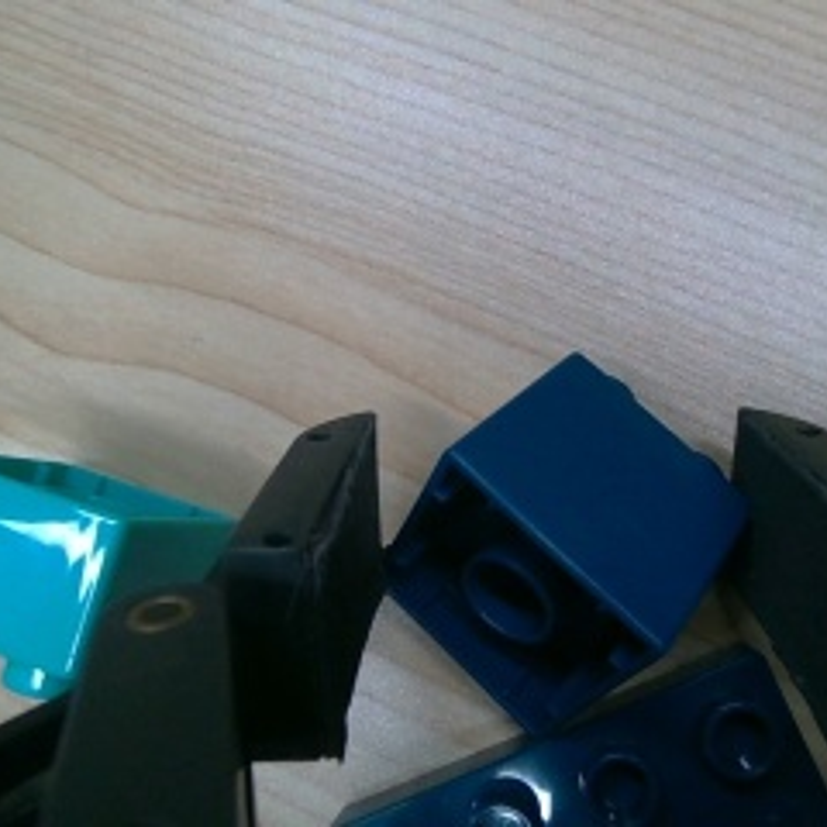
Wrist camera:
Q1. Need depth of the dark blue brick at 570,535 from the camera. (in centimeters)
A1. 7.7 centimeters.

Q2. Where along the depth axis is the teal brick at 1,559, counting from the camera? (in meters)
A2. 0.084 meters.

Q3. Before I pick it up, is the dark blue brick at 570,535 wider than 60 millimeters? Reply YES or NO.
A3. NO.

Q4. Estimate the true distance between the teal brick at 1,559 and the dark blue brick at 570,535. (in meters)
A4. 0.064 meters.

